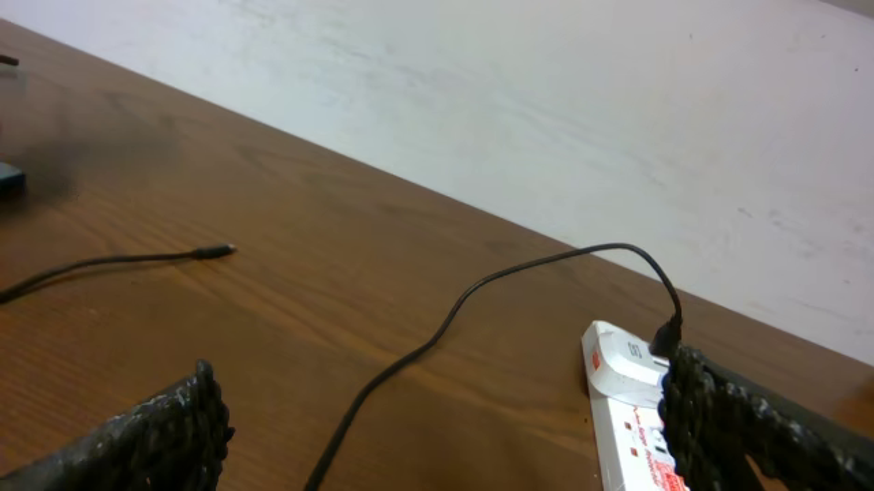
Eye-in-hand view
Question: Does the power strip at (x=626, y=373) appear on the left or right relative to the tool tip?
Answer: Should be right.

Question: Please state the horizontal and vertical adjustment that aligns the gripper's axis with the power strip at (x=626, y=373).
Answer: Move 14.0 cm to the right and 14.8 cm down.

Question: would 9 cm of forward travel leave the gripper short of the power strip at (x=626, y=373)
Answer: Yes.

